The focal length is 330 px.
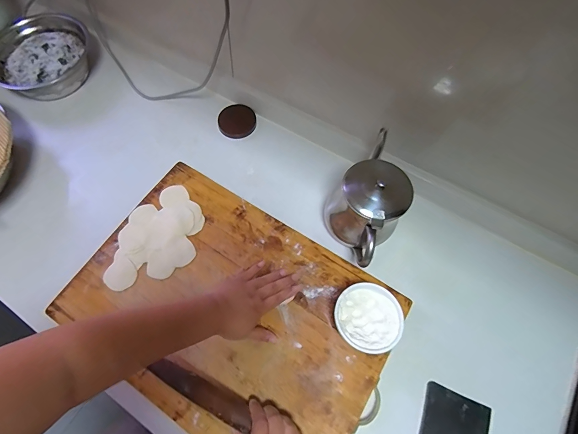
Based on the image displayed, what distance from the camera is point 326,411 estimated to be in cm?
48.8

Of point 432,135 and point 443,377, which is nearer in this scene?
point 443,377

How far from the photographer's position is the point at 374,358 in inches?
20.57

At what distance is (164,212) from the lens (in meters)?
0.578

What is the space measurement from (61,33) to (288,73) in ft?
1.796

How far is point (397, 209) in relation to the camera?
505 mm

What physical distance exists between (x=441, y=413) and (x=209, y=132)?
64.2 cm

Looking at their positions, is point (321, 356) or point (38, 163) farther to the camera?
point (38, 163)

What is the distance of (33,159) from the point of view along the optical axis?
62.2 cm

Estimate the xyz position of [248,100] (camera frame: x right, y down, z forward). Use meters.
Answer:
(-0.092, -0.255, 0.709)

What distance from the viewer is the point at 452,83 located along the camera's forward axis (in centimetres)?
63.4

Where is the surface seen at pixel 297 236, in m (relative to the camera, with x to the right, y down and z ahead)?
(0.013, 0.035, 0.592)

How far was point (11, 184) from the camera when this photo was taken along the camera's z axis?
609 millimetres

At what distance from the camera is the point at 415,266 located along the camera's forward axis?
62.2cm

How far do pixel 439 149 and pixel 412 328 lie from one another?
1.109 feet

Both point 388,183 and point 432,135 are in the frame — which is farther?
point 432,135

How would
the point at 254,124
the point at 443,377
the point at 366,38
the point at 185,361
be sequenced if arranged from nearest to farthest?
the point at 185,361
the point at 443,377
the point at 366,38
the point at 254,124

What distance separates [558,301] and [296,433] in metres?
0.484

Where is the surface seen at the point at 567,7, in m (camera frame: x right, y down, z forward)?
(0.412, -0.313, 0.543)

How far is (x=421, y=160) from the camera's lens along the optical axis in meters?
0.677

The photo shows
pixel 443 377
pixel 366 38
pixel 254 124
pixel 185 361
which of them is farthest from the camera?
pixel 254 124

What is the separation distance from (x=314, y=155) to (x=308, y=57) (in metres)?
0.190

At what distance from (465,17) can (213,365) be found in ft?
2.310
